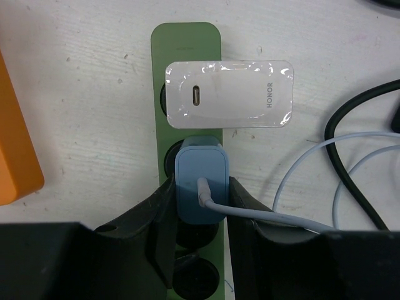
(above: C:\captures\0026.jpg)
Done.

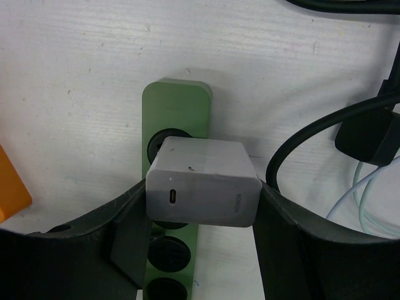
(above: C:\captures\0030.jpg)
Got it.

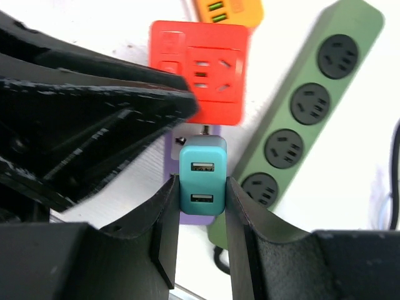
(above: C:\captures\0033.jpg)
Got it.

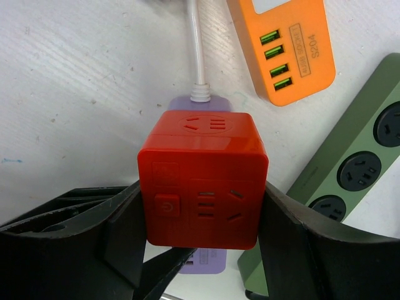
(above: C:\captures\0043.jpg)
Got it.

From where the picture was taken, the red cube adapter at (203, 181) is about 11 centimeters away.
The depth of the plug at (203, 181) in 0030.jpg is 11 centimeters.
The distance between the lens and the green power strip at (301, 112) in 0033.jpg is 21 centimeters.
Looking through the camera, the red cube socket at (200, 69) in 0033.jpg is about 15 centimeters away.
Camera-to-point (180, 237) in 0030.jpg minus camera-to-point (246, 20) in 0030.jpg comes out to 3 centimeters.
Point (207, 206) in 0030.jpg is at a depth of 12 centimeters.
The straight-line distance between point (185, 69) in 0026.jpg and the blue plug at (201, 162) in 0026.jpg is 5 centimeters.
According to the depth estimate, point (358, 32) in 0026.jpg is 18 centimeters from the camera.
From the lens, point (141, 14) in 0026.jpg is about 18 centimeters away.
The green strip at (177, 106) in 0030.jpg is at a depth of 16 centimeters.
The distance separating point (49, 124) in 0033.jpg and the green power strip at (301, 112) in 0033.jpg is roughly 19 centimeters.
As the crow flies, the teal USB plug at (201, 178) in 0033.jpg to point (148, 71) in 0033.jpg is 6 centimeters.
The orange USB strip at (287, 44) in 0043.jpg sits 15 centimeters from the camera.
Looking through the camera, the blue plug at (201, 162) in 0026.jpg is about 12 centimeters away.
